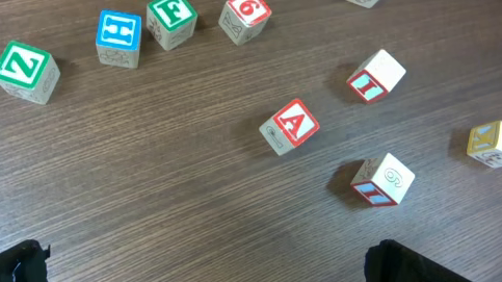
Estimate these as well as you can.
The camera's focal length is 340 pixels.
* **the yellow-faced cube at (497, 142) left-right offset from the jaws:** right by 0.247m
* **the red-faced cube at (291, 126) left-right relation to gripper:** right
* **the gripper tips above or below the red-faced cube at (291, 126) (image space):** below
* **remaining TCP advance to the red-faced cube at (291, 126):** 0.162m
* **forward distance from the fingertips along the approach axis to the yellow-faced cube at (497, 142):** 0.189m
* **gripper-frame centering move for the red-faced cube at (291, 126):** right by 0.059m and down by 0.032m
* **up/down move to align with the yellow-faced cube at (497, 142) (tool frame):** down by 0.059m
